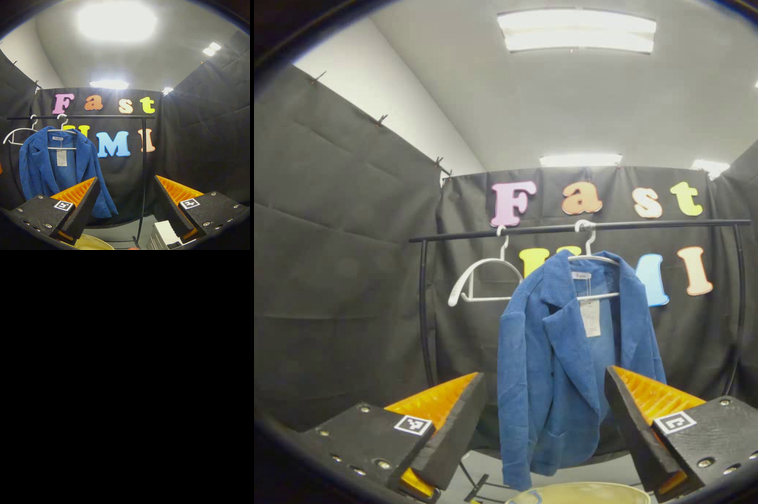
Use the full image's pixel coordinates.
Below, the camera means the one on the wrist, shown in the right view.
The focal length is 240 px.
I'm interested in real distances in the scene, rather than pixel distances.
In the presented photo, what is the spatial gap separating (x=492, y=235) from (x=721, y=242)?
1181 millimetres

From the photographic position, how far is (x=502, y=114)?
2153 mm

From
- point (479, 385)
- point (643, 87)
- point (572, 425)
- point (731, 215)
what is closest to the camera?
point (479, 385)

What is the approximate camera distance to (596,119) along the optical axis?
201.0 centimetres

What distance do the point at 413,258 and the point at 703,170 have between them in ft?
6.157

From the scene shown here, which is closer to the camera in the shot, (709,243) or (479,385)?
(479,385)

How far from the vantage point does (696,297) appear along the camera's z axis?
82.9 cm

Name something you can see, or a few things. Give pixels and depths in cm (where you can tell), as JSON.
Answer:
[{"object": "black rail", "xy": [556, 228], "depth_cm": 56.4}, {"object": "white hanger", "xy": [594, 258]}]

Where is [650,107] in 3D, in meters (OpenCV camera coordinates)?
(1.340, -1.654, 1.545)

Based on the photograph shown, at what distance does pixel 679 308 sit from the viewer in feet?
2.806

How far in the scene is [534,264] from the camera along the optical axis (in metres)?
1.272

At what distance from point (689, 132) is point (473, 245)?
8.555 ft

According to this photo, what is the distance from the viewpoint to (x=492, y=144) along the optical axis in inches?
107.16

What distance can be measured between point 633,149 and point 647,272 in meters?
2.206

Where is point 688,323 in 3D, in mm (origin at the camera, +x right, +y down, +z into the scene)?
(857, 396, 811)

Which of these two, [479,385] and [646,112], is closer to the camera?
[479,385]

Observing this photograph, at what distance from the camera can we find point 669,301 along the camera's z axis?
890 mm

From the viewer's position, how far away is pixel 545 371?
41.3 cm
